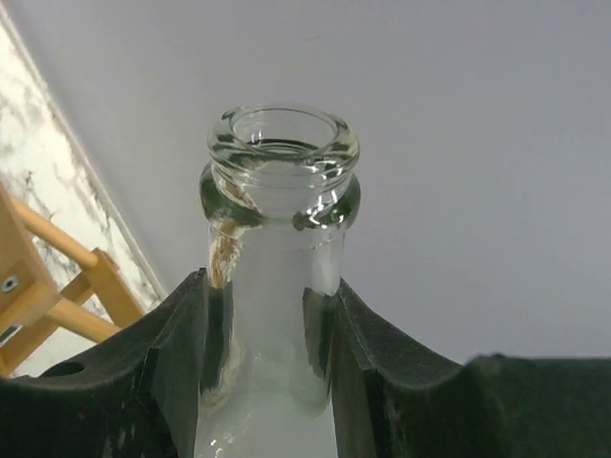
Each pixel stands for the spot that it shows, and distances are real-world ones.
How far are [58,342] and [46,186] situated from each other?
0.18 metres

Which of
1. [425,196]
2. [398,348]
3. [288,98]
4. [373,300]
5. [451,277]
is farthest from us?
[373,300]

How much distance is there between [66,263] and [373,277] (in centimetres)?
40.6

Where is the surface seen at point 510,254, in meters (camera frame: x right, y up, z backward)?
(0.268, -0.033, -0.594)

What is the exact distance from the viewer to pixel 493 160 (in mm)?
517

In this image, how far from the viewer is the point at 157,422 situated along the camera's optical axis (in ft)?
0.23

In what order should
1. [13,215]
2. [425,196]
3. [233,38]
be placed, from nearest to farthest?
1. [13,215]
2. [233,38]
3. [425,196]

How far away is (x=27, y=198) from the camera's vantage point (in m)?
0.47

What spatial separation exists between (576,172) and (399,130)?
0.670 feet

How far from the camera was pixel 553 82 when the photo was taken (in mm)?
455

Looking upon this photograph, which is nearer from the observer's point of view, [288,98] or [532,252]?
[288,98]

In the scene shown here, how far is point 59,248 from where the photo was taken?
1.011ft

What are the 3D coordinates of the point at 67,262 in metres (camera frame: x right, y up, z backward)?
(-0.283, -0.040, -0.519)

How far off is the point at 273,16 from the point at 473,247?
38.0cm

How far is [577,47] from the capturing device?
0.43m

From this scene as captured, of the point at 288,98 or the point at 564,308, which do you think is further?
the point at 564,308

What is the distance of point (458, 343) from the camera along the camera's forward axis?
0.71 meters

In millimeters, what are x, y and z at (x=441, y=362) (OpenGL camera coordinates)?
(22, -22, -74)

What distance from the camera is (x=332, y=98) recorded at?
499 mm

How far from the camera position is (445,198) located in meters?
0.56

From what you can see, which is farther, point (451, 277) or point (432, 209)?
point (451, 277)

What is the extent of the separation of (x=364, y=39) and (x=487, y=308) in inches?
16.64

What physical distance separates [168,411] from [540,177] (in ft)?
1.77
